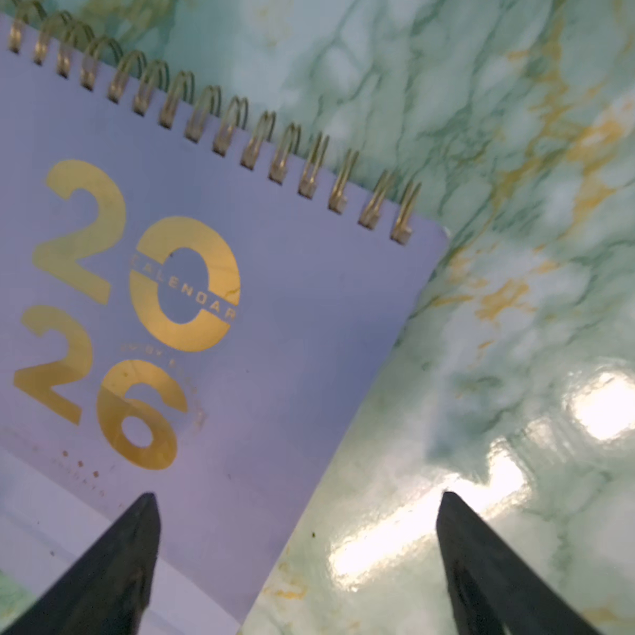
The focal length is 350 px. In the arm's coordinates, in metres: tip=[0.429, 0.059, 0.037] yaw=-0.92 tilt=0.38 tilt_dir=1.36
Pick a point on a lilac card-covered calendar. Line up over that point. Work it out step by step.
Lilac card-covered calendar: pixel (171, 285)
Where the gripper would land: (305, 472)
Offset right in the picture ≈ -0.042 m
Offset up in the picture ≈ 0.055 m
Picture right, in the arm's axes = (cos(yaw), sin(yaw)) = (cos(-0.92), sin(-0.92)) = (0.606, -0.796)
Picture up, in the arm's axes = (-sin(yaw), cos(yaw)) = (0.796, 0.606)
Move = offset right * picture right + offset up * picture up = -0.042 * (0.606, -0.796) + 0.055 * (0.796, 0.606) = (0.018, 0.067) m
Target = tip + move = (0.429, 0.059) + (0.018, 0.067) = (0.447, 0.126) m
Distance to move = sqrt(0.018^2 + 0.067^2) = 0.069 m
Lined up before moving (within 0.02 m)? 0.069 >= 0.02, so no
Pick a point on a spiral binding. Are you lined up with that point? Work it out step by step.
Spiral binding: pixel (235, 117)
Where the gripper would land: (305, 472)
Offset right in the picture ≈ -0.023 m
Offset up in the picture ≈ 0.100 m
Picture right, in the arm's axes = (cos(yaw), sin(yaw)) = (cos(-0.92), sin(-0.92)) = (0.606, -0.796)
Picture up, in the arm's axes = (-sin(yaw), cos(yaw)) = (0.796, 0.606)
Move = offset right * picture right + offset up * picture up = -0.023 * (0.606, -0.796) + 0.100 * (0.796, 0.606) = (0.066, 0.079) m
Target = tip + move = (0.429, 0.059) + (0.066, 0.079) = (0.495, 0.138) m
Distance to move = sqrt(0.066^2 + 0.079^2) = 0.103 m
Lined up (within 0.02 m)? 0.103 >= 0.02, so no
